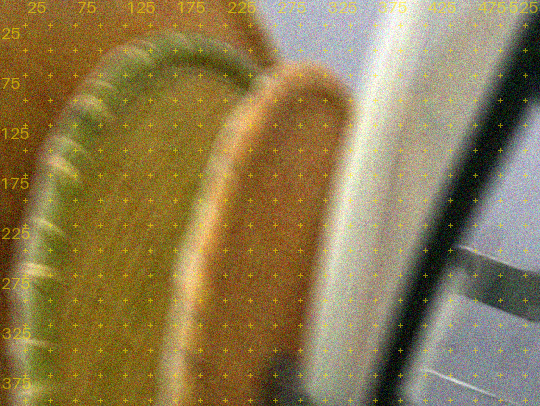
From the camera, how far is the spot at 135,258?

19.2cm.

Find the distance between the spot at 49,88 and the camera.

16.5cm.

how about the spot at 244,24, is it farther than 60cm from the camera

Nope.

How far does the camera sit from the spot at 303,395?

11.3cm.

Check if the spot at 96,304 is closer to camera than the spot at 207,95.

Yep.

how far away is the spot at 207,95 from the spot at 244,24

4.8cm.

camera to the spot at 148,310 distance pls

19.5cm.

